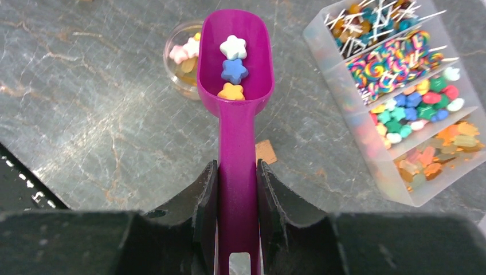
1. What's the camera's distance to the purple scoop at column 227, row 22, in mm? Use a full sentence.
The estimated depth of the purple scoop at column 227, row 22 from the camera is 227 mm.
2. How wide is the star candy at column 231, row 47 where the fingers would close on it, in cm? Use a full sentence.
A gripper closing on the star candy at column 231, row 47 needs an opening of about 2.3 cm.
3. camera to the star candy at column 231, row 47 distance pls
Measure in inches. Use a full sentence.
The star candy at column 231, row 47 has a depth from the camera of 8.5 in.
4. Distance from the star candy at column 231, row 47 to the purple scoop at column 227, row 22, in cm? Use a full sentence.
The 3D distance between the purple scoop at column 227, row 22 and the star candy at column 231, row 47 comes to 3.0 cm.
